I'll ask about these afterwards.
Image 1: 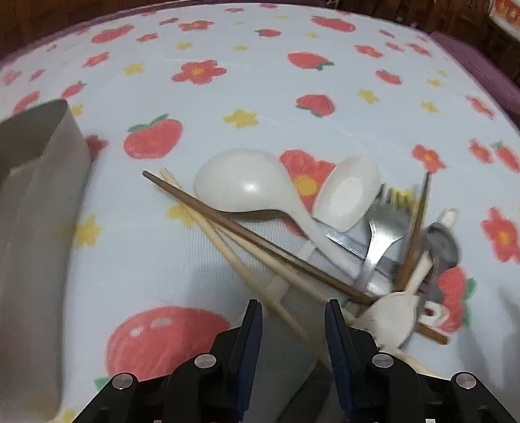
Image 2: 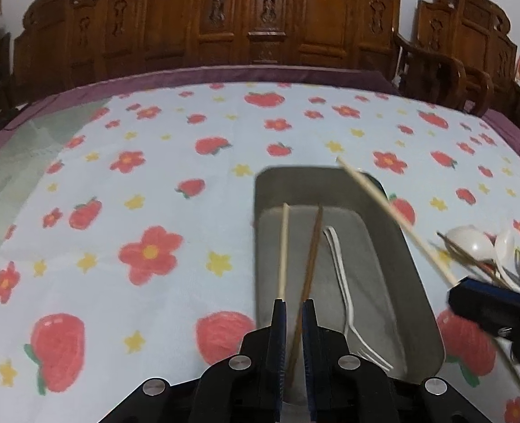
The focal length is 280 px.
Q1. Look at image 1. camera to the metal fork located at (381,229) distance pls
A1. That's 0.152 metres.

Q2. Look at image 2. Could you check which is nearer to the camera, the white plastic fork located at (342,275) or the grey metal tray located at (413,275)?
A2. The grey metal tray.

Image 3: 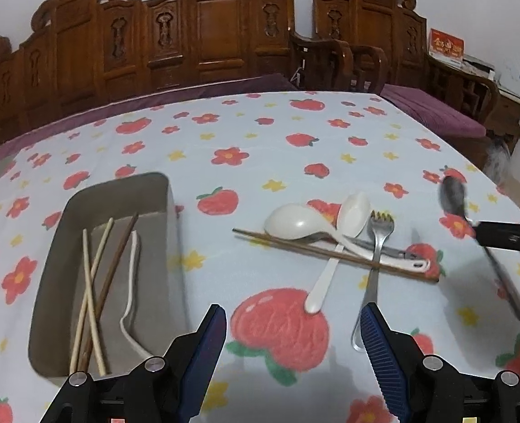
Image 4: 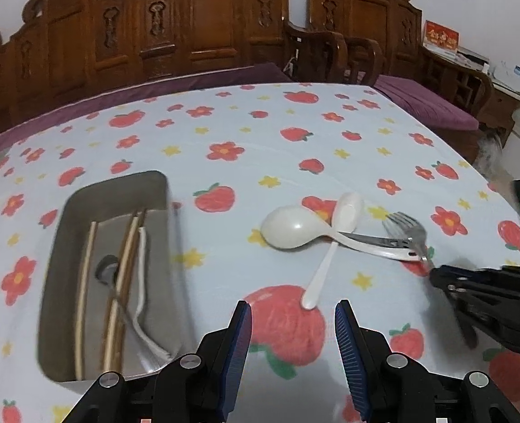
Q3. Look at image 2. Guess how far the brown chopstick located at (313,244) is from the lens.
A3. I'd estimate 0.263 metres.

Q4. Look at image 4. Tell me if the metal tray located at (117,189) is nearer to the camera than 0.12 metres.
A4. No

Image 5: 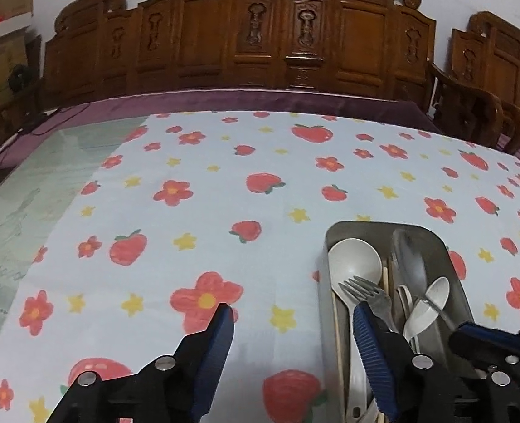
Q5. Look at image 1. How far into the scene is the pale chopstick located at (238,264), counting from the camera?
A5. About 0.151 metres from the camera.

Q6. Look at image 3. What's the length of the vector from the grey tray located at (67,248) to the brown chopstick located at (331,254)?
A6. roughly 0.266 metres

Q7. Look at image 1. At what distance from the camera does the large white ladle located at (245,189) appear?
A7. Depth: 0.154 metres.

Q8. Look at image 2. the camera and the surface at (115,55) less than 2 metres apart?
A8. Yes

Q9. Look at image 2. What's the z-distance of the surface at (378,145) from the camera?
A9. 0.409 metres from the camera.

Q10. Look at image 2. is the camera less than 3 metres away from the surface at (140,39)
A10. Yes

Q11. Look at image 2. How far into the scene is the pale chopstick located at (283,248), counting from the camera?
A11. I'd estimate 0.257 metres.

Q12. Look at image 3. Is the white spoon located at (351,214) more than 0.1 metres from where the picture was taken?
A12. Yes

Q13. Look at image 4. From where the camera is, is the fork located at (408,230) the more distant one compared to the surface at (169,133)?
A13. No

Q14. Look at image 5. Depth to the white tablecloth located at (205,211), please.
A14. Roughly 0.343 metres.

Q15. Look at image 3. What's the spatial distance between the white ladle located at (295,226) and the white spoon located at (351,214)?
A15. I get 0.068 metres.

